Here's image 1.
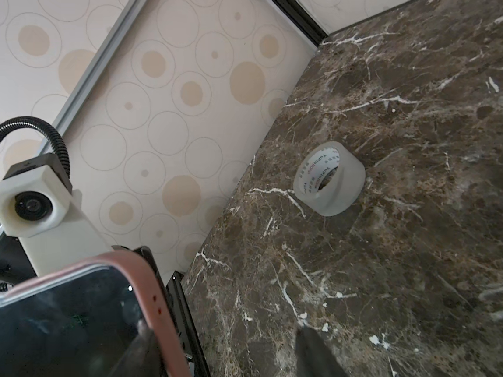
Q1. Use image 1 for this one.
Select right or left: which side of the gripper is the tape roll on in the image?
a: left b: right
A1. b: right

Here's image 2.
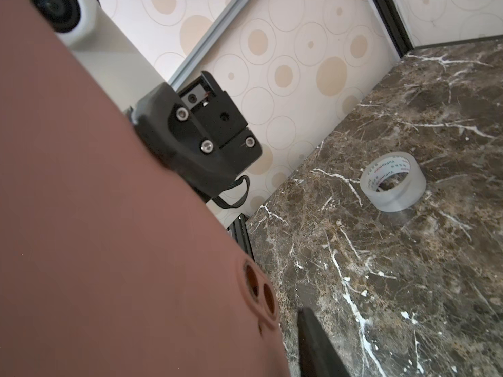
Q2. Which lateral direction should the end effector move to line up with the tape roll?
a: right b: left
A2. a: right

